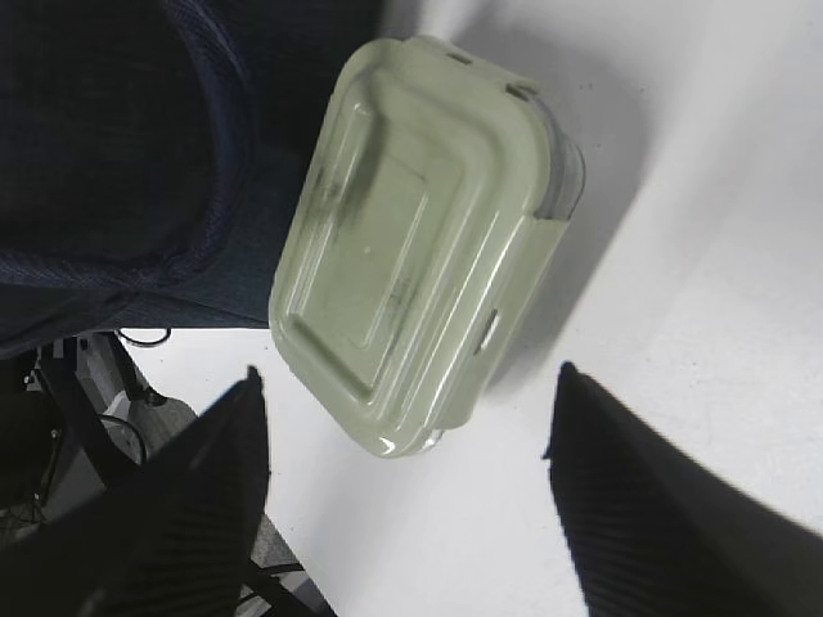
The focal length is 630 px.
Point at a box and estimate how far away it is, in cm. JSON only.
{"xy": [412, 246], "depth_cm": 21.8}
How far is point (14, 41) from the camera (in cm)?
17.6
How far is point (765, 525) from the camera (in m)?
0.072
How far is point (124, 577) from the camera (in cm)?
6.2
